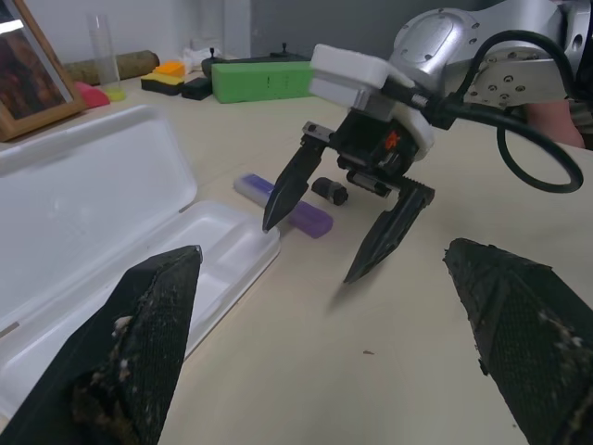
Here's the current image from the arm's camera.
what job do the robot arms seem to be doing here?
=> Probably putting small items from the table into the open white case, though nothing has been picked up yet.
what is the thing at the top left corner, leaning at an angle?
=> a wooden picture frame
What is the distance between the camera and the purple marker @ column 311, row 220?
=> 32.1 centimeters
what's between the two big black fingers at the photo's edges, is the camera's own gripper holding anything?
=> nothing, it's open and empty
